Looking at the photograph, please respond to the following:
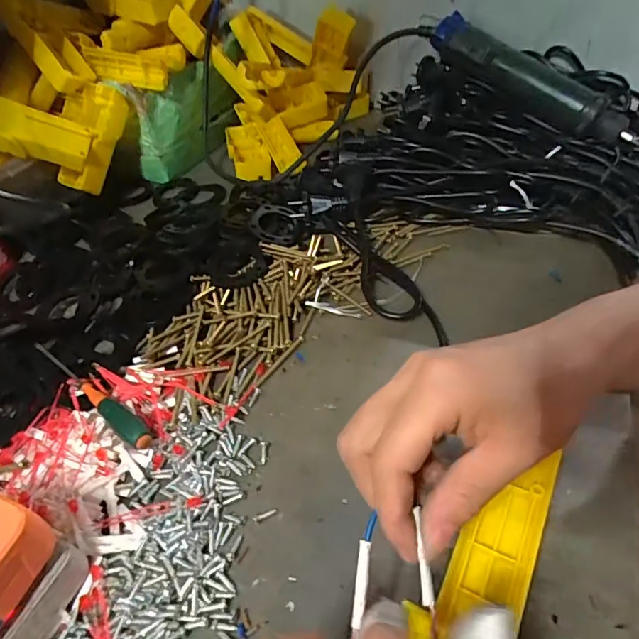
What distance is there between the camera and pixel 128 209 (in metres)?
0.56

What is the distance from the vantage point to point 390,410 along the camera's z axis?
0.656ft

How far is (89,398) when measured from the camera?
1.117 feet

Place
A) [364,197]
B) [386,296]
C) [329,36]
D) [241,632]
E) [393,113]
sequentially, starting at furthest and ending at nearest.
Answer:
[329,36]
[393,113]
[364,197]
[386,296]
[241,632]

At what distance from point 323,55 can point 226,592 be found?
66.0 cm

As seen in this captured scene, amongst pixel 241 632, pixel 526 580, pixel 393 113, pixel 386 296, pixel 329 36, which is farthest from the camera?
pixel 329 36

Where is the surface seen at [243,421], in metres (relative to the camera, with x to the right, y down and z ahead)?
(-0.052, 0.070, 0.331)

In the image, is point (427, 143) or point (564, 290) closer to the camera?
point (564, 290)

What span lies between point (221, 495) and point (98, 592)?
7.8 centimetres

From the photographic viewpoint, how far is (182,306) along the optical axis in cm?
41.7

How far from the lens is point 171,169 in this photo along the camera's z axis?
1.933ft

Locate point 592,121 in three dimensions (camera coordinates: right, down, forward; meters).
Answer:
(0.268, -0.194, 0.474)

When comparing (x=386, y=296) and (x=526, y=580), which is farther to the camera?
(x=386, y=296)

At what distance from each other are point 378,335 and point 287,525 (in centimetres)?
15.8

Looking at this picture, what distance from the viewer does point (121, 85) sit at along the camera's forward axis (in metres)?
0.53

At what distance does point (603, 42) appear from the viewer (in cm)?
60.4

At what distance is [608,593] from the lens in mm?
237

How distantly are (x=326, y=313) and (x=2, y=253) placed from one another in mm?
340

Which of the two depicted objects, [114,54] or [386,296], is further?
[114,54]

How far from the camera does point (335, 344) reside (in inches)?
14.82

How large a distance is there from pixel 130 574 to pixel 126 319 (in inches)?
8.59

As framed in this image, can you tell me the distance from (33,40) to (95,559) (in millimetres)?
518

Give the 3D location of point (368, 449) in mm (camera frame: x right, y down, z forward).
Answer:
(20, 54, 201)
